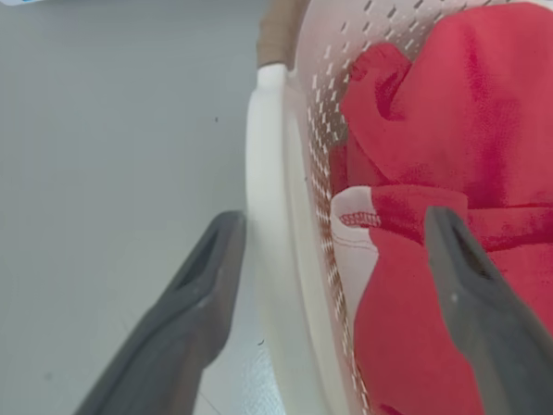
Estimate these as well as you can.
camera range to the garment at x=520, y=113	6.5 in
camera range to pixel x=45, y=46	11.2 in
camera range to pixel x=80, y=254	11.0 in
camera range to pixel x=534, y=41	6.6 in
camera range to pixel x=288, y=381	4.4 in
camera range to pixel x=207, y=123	10.6 in
